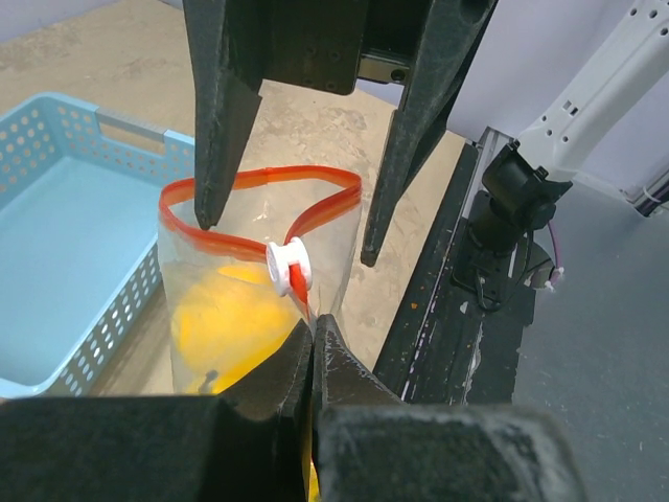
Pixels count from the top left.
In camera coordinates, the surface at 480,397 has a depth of 42 centimeters.
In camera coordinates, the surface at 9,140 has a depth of 42 centimeters.
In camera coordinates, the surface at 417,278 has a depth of 51 centimeters.
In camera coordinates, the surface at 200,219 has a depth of 13 centimeters.
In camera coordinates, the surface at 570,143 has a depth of 41 centimeters.
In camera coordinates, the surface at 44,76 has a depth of 58 centimeters.
